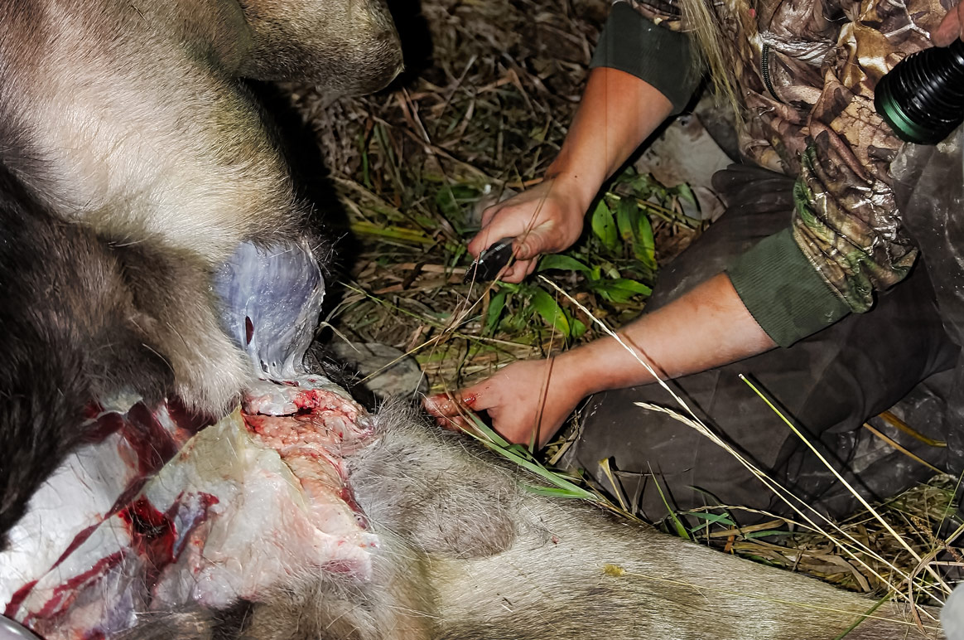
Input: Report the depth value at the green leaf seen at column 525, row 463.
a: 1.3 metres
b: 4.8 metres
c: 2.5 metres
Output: a
